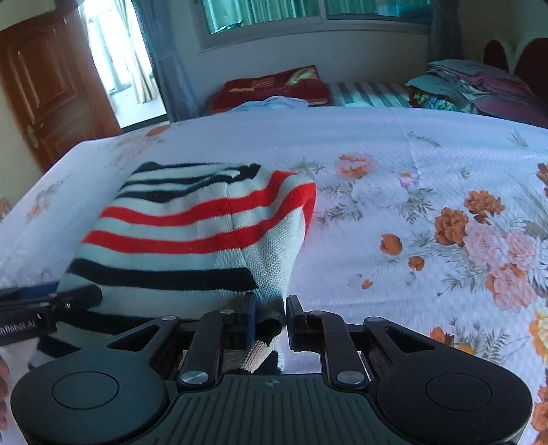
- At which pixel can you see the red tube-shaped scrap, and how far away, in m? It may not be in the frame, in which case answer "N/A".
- N/A
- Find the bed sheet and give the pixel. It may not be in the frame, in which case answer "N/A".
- 414,169
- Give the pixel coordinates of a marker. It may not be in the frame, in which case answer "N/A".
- N/A
